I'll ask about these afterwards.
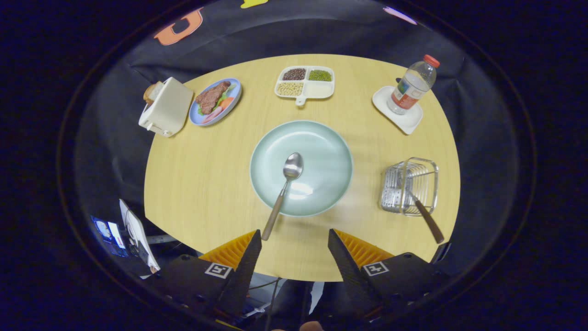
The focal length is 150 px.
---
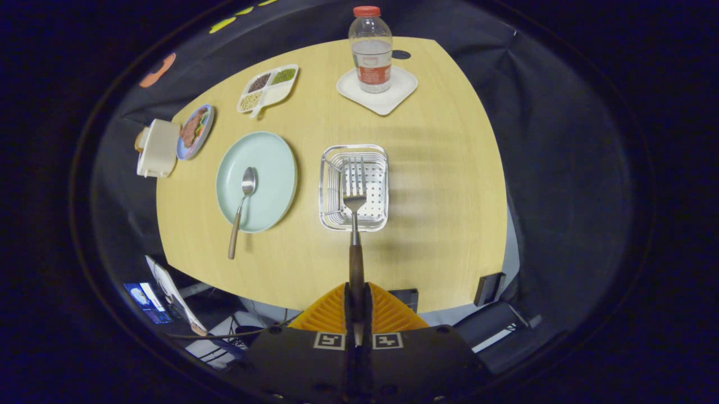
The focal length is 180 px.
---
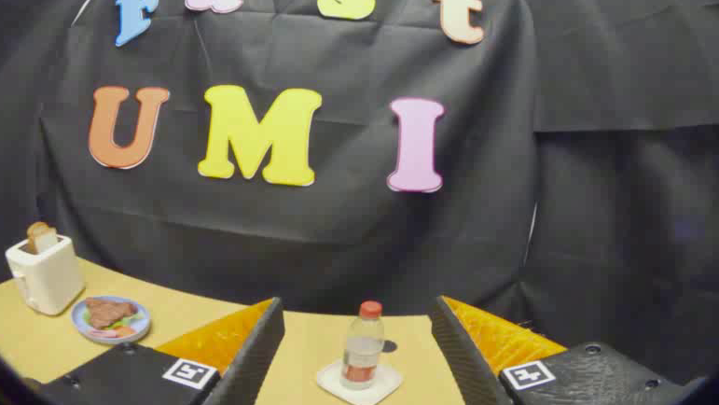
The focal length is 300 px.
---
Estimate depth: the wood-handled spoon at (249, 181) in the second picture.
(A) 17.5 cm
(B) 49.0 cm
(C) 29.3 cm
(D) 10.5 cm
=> (C) 29.3 cm
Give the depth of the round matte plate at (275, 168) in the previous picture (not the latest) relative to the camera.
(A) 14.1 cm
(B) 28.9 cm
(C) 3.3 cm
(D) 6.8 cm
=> (B) 28.9 cm
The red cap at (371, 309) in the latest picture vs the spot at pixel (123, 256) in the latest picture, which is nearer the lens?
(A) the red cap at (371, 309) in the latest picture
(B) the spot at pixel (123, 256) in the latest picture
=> (A) the red cap at (371, 309) in the latest picture
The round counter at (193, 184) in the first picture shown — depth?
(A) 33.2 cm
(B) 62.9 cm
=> (A) 33.2 cm
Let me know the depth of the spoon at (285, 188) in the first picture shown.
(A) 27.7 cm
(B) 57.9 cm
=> (A) 27.7 cm
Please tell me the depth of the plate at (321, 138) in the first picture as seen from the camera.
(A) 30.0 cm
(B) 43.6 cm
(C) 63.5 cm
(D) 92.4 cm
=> (A) 30.0 cm
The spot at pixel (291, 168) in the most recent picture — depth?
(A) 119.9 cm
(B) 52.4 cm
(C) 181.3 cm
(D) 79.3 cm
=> (D) 79.3 cm
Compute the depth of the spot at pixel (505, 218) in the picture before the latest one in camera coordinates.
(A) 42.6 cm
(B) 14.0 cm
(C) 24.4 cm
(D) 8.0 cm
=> (C) 24.4 cm
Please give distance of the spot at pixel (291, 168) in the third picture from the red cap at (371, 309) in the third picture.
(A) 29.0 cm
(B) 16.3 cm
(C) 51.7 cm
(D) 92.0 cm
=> (C) 51.7 cm
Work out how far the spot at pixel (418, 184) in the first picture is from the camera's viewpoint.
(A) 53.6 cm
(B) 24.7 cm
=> (B) 24.7 cm
